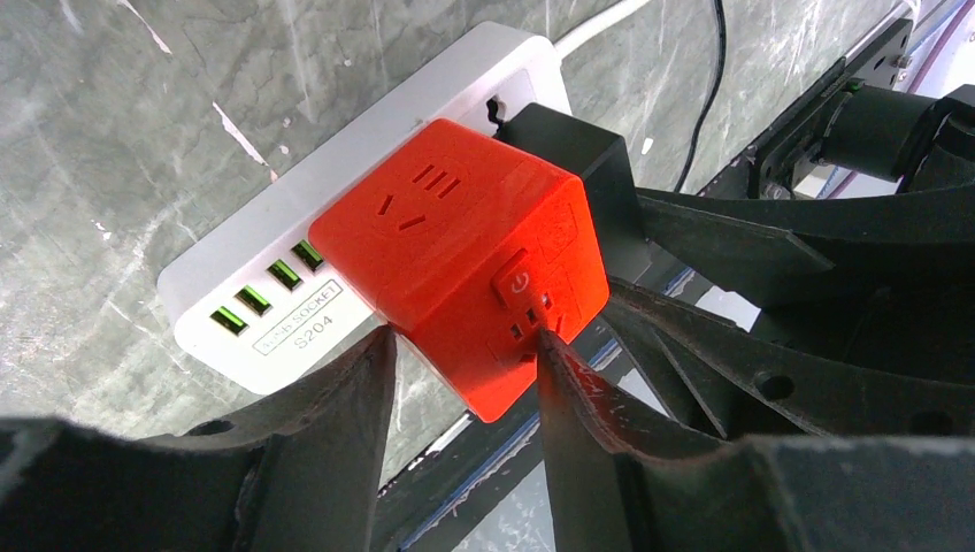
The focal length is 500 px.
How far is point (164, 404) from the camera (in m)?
0.186
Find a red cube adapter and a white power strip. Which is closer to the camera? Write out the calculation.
Red cube adapter: pixel (455, 238), depth: about 12.5 cm
White power strip: pixel (259, 328), depth: about 16.0 cm
Compare the depths: 12.5 < 16.0
Answer: red cube adapter
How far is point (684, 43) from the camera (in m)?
0.264
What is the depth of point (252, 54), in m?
0.149
